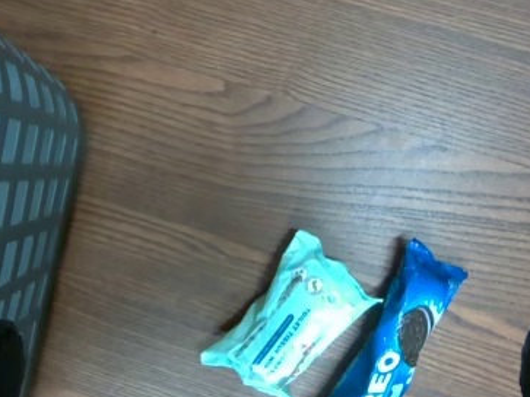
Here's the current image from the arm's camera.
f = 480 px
Q1. Give the distance from the end effector fingertips to the teal packet seen at 314,301. I need it in centimetres. Digits only.
A1. 27.0

